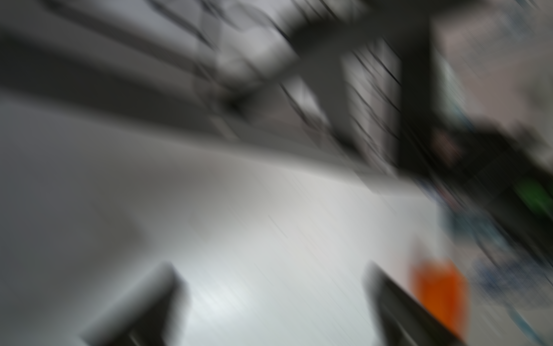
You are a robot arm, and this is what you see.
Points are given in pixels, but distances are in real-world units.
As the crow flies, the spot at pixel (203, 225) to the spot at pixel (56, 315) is 7.2 cm.
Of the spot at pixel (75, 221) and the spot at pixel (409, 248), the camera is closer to the spot at pixel (75, 221).
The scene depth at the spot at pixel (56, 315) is 8.9 cm.
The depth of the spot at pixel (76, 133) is 9.4 cm.
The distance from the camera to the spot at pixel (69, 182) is 9.2 cm.
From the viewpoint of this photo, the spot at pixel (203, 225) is 13.1 cm away.
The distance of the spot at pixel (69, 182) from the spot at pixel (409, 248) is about 46.9 cm.
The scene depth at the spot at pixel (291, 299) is 17.9 cm.
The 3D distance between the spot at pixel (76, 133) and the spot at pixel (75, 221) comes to 4.0 cm.
